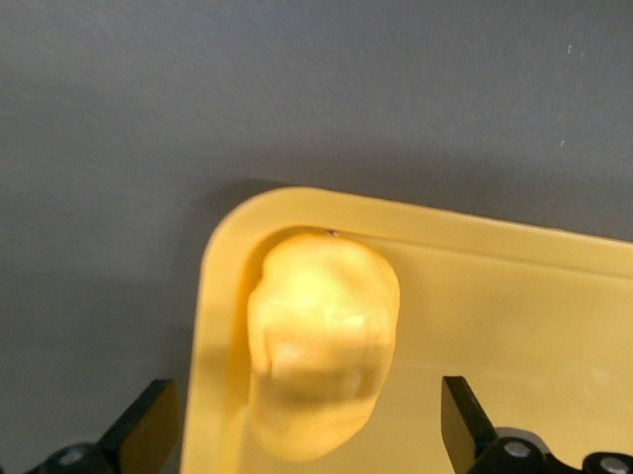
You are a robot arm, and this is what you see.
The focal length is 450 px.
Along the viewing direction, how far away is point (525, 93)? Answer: 7.2 in
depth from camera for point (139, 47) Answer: 6.8 in
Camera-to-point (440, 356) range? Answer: 8.5 in
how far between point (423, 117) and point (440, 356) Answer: 4.4 in
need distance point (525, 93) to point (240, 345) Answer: 6.3 in
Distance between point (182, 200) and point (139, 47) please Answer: 2.4 in
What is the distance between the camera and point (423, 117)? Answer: 7.3 in
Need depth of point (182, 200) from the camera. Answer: 7.6 in
